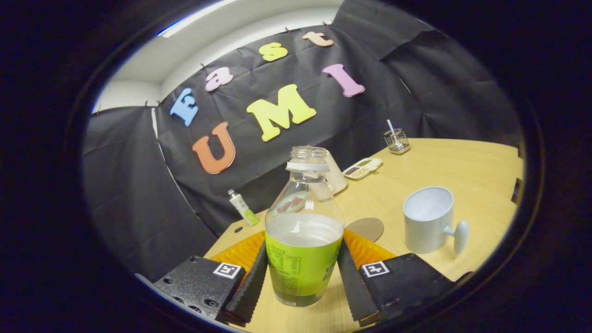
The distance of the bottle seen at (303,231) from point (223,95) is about 42.2 inches.
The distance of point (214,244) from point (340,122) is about 38.7 inches.
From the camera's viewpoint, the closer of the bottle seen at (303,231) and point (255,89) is the bottle seen at (303,231).
